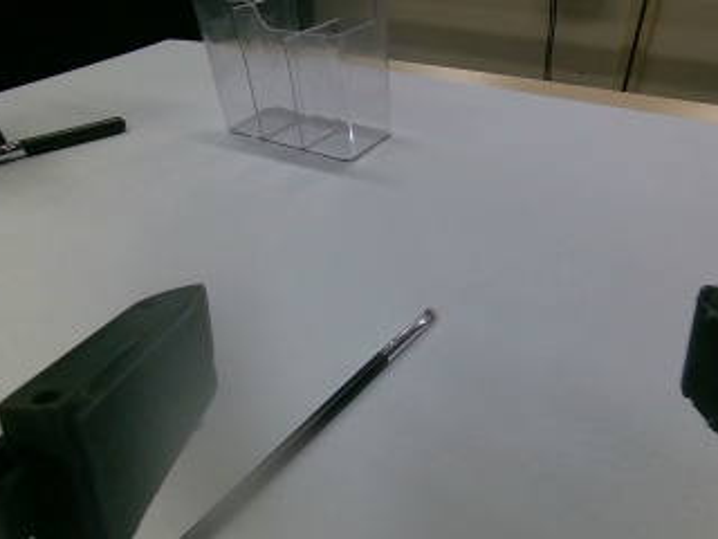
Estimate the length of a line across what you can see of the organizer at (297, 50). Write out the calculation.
Actual size ≈ 13.1 cm
Edge pixels: (216, 80), (387, 80)
Size in the image = 387 - 216 = 171 px
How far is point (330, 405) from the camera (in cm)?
18.7
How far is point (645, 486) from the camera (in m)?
0.159
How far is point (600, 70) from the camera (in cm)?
140.9
